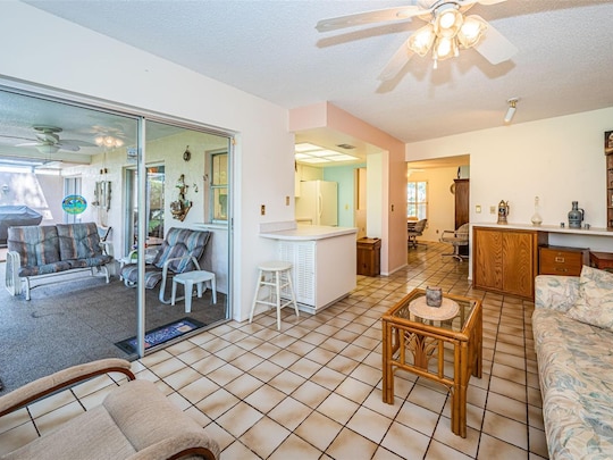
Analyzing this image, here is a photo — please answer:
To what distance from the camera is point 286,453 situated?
4.92 feet

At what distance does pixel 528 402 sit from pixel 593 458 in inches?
41.2

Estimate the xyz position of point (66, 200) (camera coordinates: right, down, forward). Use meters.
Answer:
(-2.01, -0.25, 2.39)

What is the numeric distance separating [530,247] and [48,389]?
485 cm

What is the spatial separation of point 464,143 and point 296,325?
4105mm

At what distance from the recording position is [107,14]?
1888 mm

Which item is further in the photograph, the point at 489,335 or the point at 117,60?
the point at 489,335

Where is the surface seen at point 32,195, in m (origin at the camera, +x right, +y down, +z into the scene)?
(-2.11, -0.26, 2.19)

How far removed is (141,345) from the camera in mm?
2465

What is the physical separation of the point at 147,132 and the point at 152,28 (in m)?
0.83

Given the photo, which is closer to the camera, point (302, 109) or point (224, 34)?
point (224, 34)

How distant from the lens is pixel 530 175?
426 centimetres

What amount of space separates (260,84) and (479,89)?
2.32 metres

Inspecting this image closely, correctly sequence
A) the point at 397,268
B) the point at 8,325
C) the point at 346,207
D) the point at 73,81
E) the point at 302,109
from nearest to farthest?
1. the point at 73,81
2. the point at 8,325
3. the point at 302,109
4. the point at 397,268
5. the point at 346,207

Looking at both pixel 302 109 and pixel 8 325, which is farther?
pixel 302 109

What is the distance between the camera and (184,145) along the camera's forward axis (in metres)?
3.27

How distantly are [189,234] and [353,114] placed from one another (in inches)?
106

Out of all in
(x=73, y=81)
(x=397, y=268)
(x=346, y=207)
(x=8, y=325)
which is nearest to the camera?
(x=73, y=81)

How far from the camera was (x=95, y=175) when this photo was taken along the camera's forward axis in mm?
2549

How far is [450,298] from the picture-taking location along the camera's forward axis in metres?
2.29

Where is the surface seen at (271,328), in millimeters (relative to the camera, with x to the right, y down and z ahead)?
(-368, 1045, 3013)

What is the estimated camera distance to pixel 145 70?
2351mm

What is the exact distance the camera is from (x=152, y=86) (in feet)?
7.84
